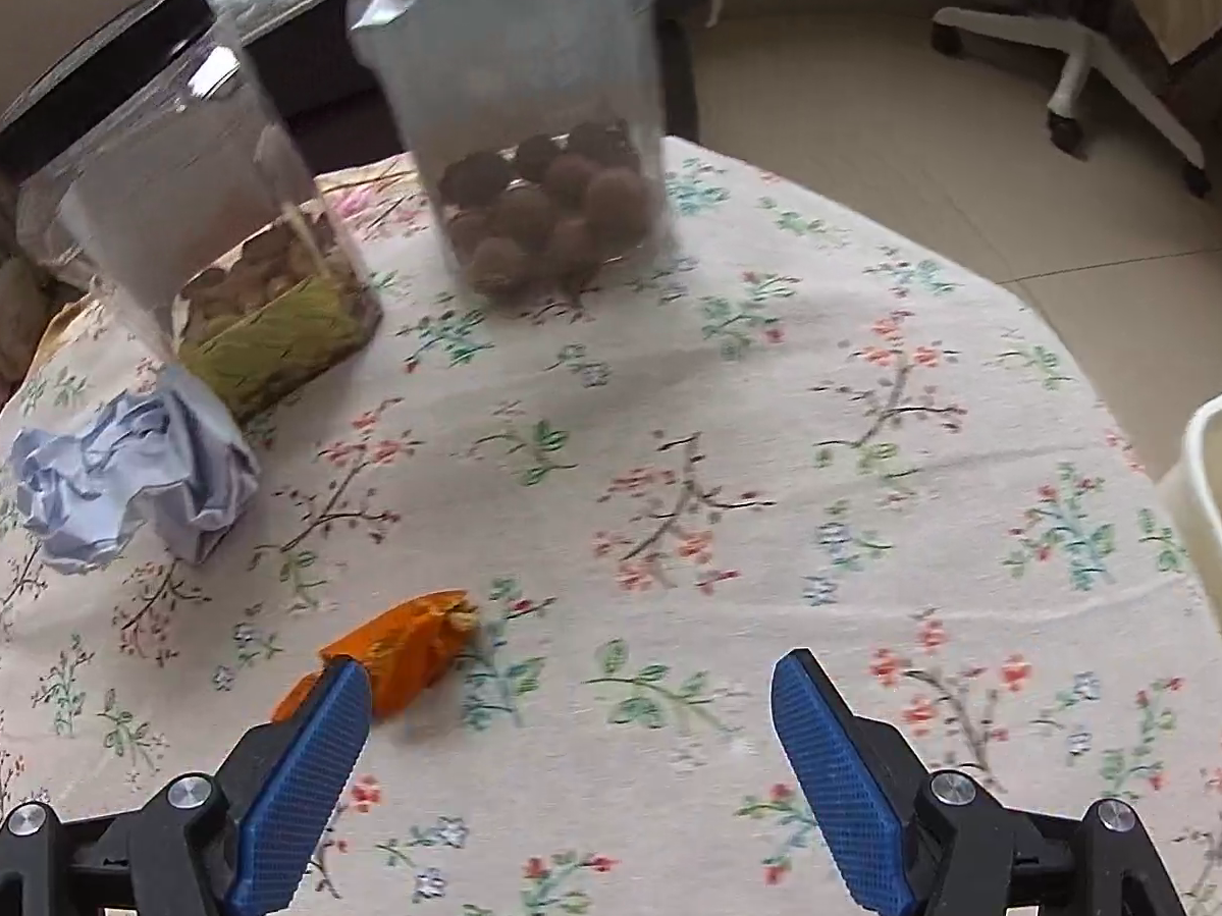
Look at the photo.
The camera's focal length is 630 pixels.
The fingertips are 0.046 m off the table.
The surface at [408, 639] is 0.024 m above the table.
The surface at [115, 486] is 0.055 m above the table.
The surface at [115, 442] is 0.053 m above the table.
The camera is 0.177 m above the table.
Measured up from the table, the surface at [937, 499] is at 0.000 m.
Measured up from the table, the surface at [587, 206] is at 0.030 m.
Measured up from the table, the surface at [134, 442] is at 0.052 m.
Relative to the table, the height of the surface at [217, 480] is 0.033 m.
